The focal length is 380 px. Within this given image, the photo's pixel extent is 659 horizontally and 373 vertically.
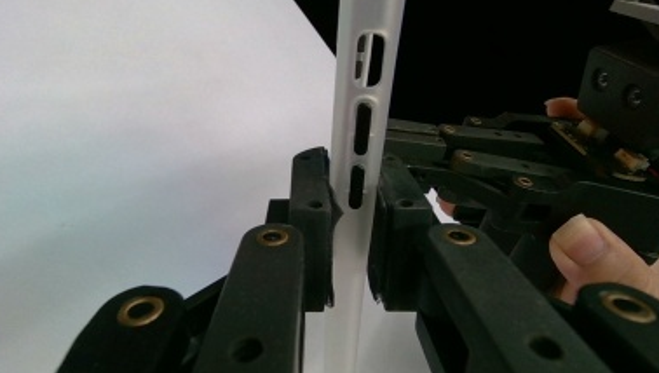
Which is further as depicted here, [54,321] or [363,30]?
[54,321]

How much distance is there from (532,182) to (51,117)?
23.8 cm

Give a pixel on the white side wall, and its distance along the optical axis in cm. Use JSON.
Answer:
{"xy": [354, 147], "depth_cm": 8.8}

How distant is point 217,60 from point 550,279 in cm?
28.7

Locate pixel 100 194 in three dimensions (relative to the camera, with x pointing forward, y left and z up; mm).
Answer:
(191, 119, -4)

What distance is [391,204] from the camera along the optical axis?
8.4 centimetres

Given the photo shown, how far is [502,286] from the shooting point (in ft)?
0.203

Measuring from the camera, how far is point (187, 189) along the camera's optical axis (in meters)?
0.231

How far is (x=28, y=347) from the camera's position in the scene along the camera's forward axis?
142 mm

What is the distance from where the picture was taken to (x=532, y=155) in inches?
7.55

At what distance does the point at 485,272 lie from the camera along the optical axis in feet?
0.215

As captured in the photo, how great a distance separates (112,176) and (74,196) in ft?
0.075

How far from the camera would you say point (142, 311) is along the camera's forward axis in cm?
6.0

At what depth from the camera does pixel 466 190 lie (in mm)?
174

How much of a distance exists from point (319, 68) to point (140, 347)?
434mm

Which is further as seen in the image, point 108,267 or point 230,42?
point 230,42

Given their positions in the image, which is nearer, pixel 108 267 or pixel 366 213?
pixel 366 213

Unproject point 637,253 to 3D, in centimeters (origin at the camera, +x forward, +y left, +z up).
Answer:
(17.7, -14.1, -3.1)
